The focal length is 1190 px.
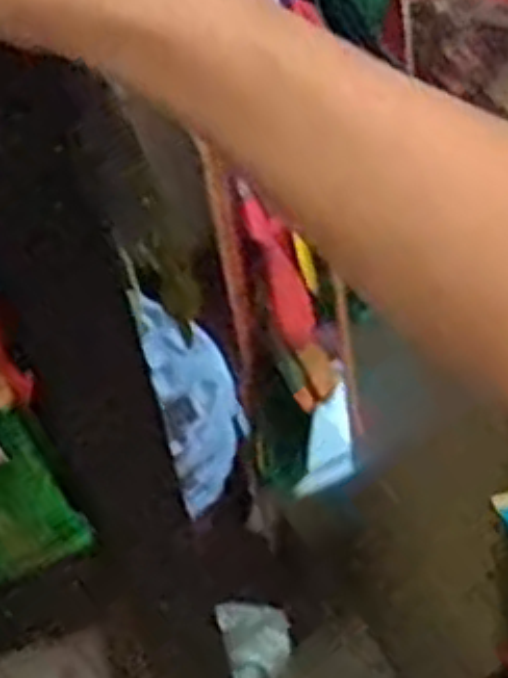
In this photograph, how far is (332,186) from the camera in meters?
0.33

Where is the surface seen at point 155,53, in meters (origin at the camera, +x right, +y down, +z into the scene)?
(-0.025, -0.073, 0.308)

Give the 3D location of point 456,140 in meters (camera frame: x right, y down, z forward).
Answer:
(0.055, -0.054, 0.320)

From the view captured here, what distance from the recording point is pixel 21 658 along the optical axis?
92.4cm

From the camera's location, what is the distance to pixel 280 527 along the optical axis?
140.9cm

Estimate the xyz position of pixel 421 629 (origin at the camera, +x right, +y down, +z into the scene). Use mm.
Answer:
(198, 344, 1389)

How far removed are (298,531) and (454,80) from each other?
0.81m

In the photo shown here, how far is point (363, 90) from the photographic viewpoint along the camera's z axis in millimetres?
319

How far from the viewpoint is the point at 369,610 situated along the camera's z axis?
1.40 m

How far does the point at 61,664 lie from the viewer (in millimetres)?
933

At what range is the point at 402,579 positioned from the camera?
1385 millimetres

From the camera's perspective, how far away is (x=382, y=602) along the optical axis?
4.591ft

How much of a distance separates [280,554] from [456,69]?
2.751ft

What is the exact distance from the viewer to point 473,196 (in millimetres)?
317
